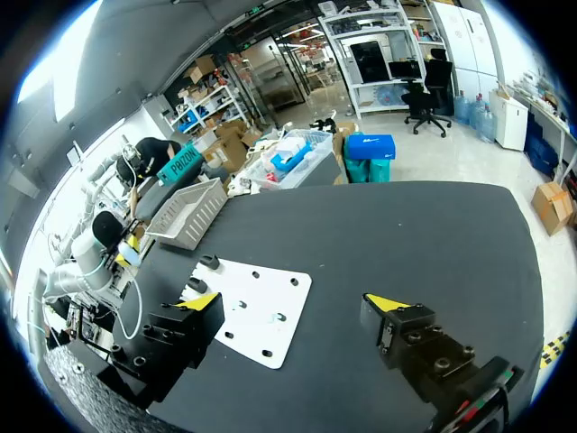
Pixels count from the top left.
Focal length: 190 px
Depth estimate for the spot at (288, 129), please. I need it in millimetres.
around 1300 millimetres
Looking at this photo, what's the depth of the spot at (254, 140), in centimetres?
around 294.8 centimetres
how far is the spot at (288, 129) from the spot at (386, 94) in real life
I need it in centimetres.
around 211.0 centimetres
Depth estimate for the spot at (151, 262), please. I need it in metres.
around 0.577 metres
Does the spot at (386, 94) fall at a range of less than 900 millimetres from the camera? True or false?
false
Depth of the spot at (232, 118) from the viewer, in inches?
around 122.6 inches
